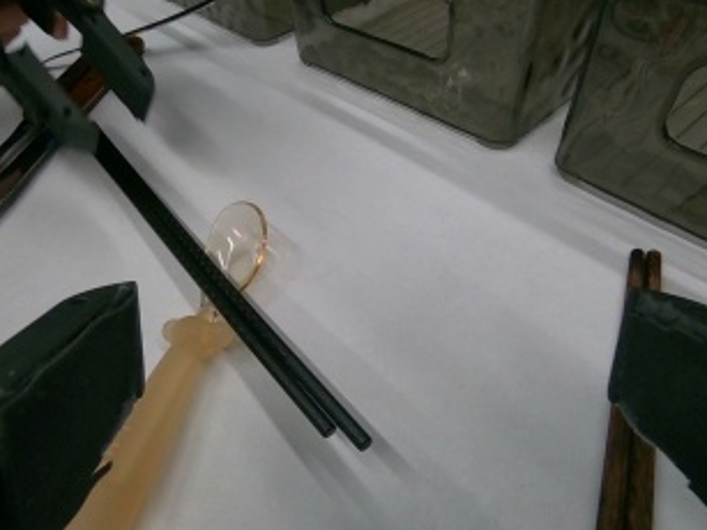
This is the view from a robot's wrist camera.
Does the camera see pixel column 560, row 164 at a greater distance than pixel column 226, row 65? Return a boolean.
=> false
Estimate how far from the lens pixel column 475, row 160 is. In inches, please.
=> approximately 8.9 inches
Seen from the camera, which is farther off, pixel column 579, row 114 or pixel column 394, row 494?
=> pixel column 579, row 114
Report the depth value at pixel column 678, row 312. In inches, please.
=> approximately 2.9 inches
Find the real distance, not the image one, between pixel column 226, row 65 and pixel column 579, row 114. In inches, please.
=> approximately 8.3 inches
Give me the depth of pixel column 417, row 496. In inches, please.
=> approximately 5.3 inches
How far is pixel column 475, row 160 to pixel column 394, row 494, in inches?
=> approximately 5.8 inches
